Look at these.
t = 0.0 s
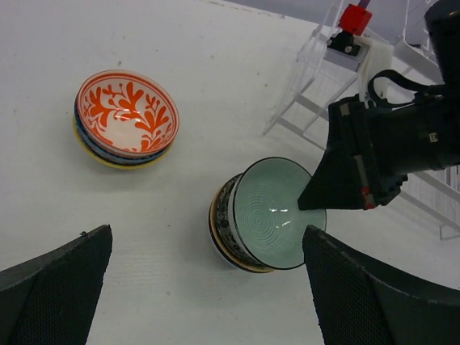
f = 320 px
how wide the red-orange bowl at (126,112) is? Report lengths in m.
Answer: 0.115
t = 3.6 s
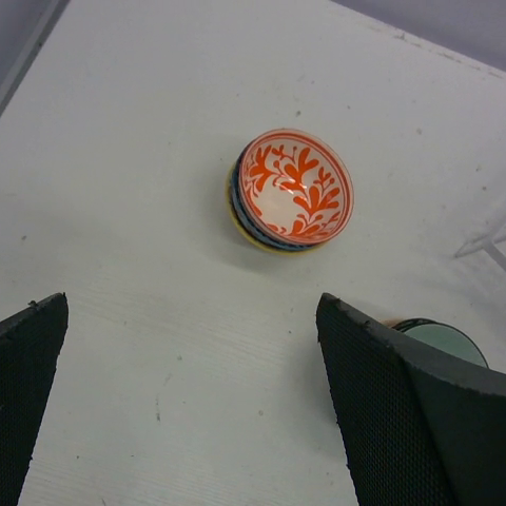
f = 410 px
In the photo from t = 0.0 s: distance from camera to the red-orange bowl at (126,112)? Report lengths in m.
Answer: 0.406
